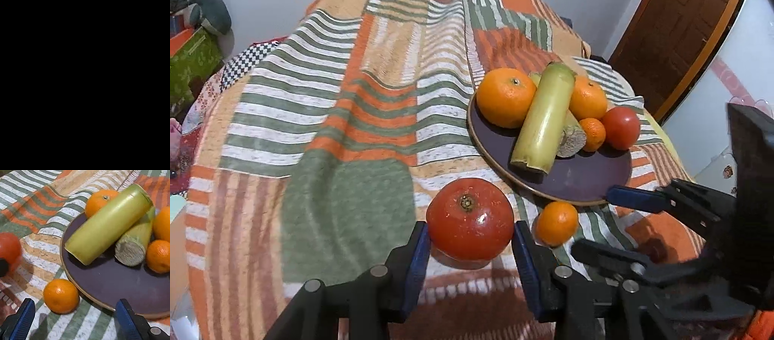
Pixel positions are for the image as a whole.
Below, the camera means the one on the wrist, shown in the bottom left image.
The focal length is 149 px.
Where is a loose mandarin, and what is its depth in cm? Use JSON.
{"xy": [61, 296], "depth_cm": 12.8}
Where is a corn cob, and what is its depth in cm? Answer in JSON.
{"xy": [136, 243], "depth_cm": 13.9}
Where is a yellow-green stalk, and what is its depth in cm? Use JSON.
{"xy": [109, 226], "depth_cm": 14.3}
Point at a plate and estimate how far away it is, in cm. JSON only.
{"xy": [138, 298], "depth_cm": 13.6}
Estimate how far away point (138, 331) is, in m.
0.073
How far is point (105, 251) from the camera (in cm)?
18.2
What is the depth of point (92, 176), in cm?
32.1
